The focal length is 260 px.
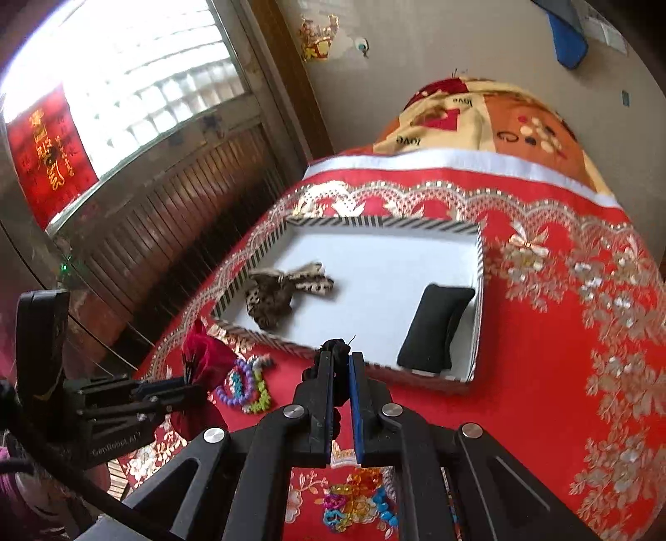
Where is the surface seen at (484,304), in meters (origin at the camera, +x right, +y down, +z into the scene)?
(0.174, 0.010, 0.262)

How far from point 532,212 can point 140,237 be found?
73.5cm

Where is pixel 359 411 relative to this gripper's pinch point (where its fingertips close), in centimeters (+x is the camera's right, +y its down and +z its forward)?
(0.7, 0.2, -5.0)

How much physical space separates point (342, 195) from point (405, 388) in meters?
0.378

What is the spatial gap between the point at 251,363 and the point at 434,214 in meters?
0.347

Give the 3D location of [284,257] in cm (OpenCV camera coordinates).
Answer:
(-8.6, -6.4, 42.7)

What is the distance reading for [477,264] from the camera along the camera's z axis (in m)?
0.281

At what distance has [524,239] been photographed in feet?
0.987

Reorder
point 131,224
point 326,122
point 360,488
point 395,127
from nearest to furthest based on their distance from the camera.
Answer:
1. point 360,488
2. point 131,224
3. point 395,127
4. point 326,122

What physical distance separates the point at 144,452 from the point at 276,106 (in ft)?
2.967

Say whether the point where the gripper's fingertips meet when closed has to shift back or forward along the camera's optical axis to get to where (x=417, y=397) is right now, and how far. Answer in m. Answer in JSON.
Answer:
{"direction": "forward", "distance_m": 0.091}

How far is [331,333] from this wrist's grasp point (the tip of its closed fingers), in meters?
0.168

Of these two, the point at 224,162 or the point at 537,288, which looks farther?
the point at 224,162

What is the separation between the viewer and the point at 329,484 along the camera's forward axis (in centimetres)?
18.6

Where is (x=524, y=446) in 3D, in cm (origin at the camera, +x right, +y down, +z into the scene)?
(16.8, 13.4, 15.1)

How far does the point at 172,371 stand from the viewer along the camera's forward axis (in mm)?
329

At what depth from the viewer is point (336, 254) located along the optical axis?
391 millimetres

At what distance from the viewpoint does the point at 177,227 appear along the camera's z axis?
49.3cm

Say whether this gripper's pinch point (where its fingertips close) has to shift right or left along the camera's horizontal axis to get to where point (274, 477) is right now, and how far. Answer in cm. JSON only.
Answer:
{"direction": "left", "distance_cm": 1.6}

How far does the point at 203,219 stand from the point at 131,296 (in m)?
0.253

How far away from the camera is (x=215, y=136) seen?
49.7 cm

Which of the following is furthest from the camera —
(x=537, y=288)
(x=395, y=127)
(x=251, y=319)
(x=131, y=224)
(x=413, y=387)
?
(x=395, y=127)

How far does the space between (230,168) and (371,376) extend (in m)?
0.614

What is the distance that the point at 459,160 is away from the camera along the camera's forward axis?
0.378 meters

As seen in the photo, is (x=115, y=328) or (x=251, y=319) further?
(x=115, y=328)

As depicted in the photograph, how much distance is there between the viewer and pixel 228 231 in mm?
623

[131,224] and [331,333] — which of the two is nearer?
[331,333]
